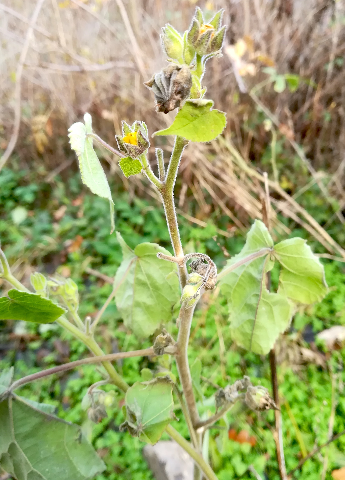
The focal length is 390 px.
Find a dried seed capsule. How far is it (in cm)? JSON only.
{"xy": [170, 87], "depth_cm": 10.7}
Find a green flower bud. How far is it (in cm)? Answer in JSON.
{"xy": [206, 34], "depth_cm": 11.3}
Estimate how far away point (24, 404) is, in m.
0.16
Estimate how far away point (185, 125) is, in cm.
10.4
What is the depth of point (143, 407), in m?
0.14
